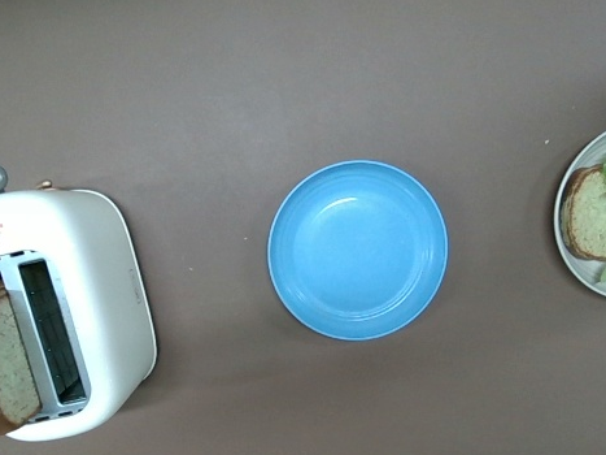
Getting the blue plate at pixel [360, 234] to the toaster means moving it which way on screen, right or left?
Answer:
left
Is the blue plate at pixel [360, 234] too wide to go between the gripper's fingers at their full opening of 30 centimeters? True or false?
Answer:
false
